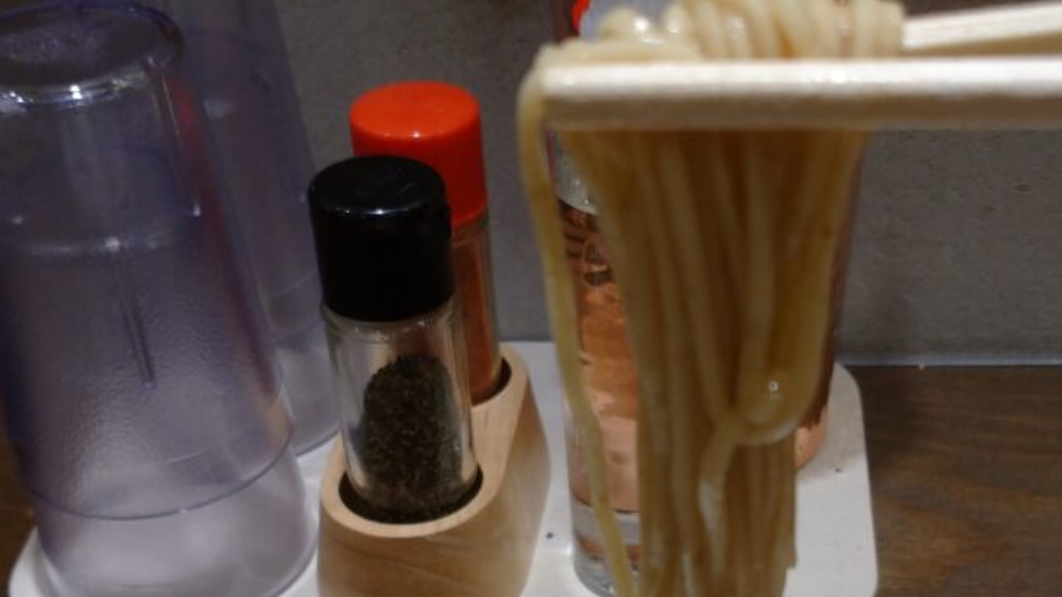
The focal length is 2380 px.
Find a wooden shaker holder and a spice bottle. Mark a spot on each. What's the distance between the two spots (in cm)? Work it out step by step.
Wooden shaker holder: pixel (440, 547), depth ≈ 56.4 cm
Spice bottle: pixel (393, 336), depth ≈ 54.5 cm
Gap across the image ≈ 4.9 cm
Depth gap = 56.4 − 54.5 = 1.9 cm
Straight-line distance = √(gap across the image² + depth gap²) = √(4.9² + 1.9²) = 5.3 cm
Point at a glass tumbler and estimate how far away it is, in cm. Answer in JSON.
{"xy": [117, 317], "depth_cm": 54.5}
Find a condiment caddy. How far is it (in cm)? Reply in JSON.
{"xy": [546, 583], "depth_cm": 59.4}
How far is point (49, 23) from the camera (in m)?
0.535
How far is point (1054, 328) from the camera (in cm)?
67.0
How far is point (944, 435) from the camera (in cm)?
64.6
